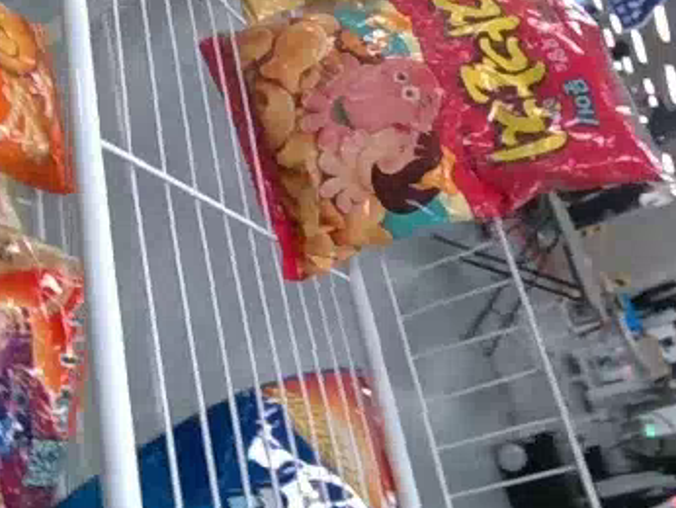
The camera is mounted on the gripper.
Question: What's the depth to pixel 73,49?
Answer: around 29.9 centimetres

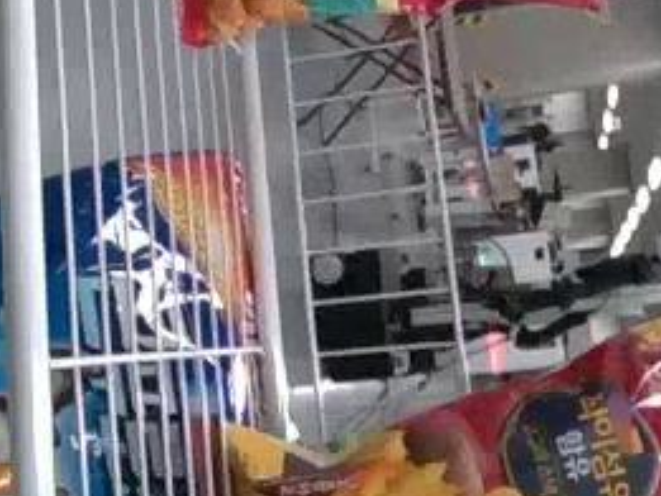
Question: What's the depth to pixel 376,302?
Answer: around 453.1 centimetres

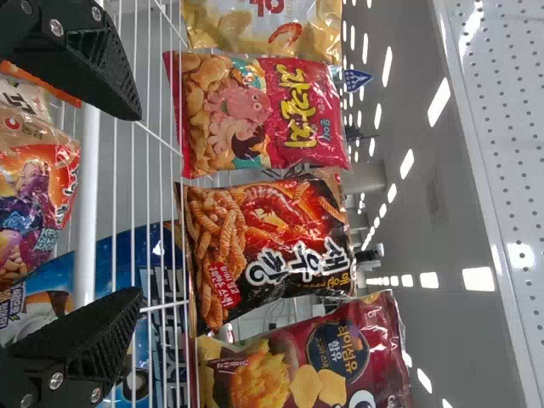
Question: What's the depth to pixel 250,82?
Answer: around 42.6 centimetres

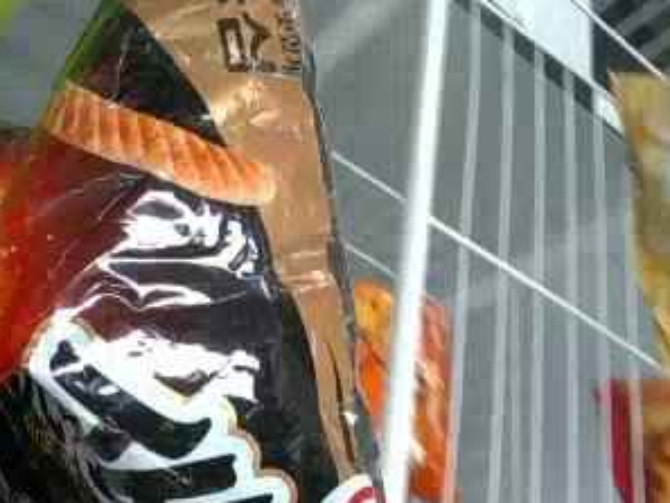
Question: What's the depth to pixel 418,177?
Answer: around 38.7 centimetres

